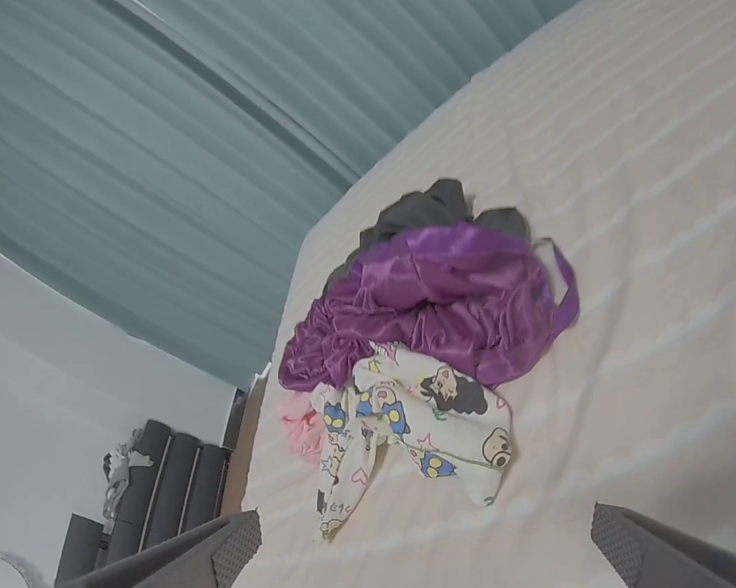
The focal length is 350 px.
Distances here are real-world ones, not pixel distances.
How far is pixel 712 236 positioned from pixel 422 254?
0.280m

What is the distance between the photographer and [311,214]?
162.7 centimetres

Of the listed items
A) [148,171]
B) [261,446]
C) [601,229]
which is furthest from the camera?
[148,171]

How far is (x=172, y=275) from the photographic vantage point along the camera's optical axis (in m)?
1.803

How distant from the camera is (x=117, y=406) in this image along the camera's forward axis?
5.645ft

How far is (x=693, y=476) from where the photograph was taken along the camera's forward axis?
0.142m

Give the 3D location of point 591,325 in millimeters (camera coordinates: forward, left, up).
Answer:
(269, -196, -24)

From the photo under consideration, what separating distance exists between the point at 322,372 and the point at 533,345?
28.3 cm

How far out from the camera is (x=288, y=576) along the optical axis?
386 millimetres

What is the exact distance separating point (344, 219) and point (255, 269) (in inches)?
34.19

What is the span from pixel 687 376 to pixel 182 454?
2216mm

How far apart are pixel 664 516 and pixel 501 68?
1.116 m

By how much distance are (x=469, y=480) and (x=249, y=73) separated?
4.970ft

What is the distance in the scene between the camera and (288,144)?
1424 millimetres

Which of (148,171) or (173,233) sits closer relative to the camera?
(148,171)

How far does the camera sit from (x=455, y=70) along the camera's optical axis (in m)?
1.245

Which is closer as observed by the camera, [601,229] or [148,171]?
[601,229]

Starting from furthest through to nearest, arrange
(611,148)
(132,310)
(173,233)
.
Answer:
(132,310), (173,233), (611,148)

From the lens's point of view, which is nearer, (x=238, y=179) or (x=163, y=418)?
(x=238, y=179)

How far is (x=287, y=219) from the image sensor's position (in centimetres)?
165.0

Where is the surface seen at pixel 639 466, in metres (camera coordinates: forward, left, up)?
(0.175, -0.183, -0.114)

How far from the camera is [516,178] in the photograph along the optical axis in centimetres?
49.3

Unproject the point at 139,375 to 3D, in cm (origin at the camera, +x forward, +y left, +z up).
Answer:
(188.7, 138.3, -44.4)
